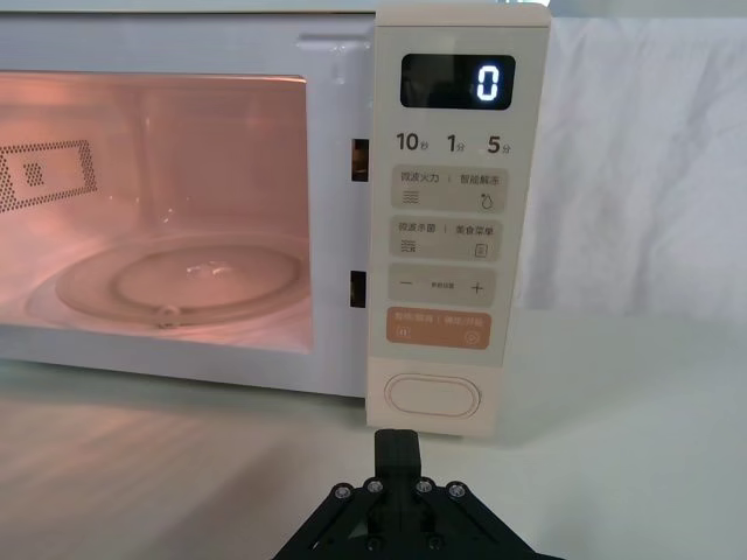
Need the cream pill-shaped button located at <434, 393>'s length.
A. 0.058 m
B. 0.123 m
Answer: A
